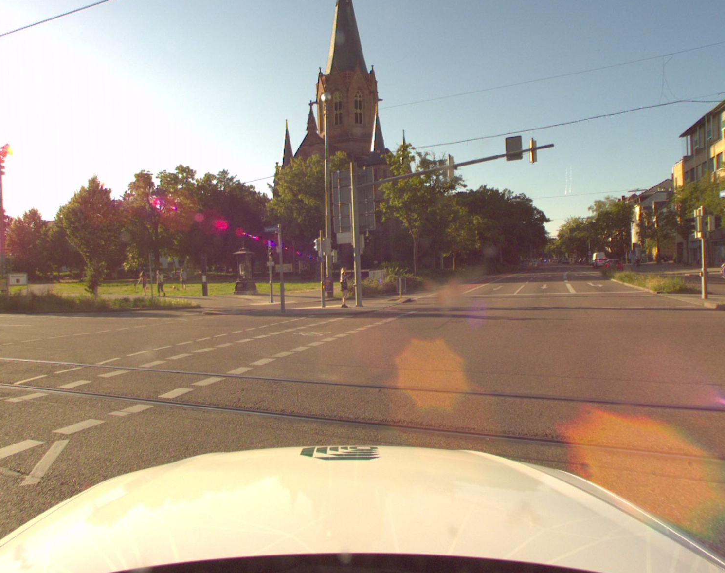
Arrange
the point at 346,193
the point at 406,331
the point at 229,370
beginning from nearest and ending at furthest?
1. the point at 229,370
2. the point at 406,331
3. the point at 346,193

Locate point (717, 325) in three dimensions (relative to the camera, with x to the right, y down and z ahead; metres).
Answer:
(8.05, 0.86, 11.42)

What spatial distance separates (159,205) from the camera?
6444cm

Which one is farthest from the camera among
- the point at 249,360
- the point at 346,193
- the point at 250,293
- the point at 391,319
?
the point at 250,293

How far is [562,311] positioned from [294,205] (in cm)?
4138

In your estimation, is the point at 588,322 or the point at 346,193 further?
the point at 346,193

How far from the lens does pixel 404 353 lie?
8653 mm

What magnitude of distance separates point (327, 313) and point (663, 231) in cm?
7916

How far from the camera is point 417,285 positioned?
38.9m

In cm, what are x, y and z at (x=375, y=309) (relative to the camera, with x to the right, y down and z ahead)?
(42, 92, 1952)

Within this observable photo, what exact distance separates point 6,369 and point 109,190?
72.6 ft

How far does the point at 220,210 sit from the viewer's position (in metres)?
62.7

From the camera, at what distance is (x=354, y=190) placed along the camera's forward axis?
68.5 ft

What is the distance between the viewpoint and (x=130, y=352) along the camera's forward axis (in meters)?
9.28

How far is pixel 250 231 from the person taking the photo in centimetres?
6366

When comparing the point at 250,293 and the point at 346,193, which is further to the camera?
the point at 250,293

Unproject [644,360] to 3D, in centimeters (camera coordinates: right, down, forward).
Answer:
(428, 112, 762)

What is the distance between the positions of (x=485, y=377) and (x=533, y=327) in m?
5.97

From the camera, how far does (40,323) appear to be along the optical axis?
53.3 feet

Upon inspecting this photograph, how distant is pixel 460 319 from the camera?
14.5m

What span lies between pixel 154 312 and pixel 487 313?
1480cm

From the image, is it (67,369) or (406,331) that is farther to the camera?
(406,331)

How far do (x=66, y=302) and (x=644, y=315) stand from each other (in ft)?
84.0
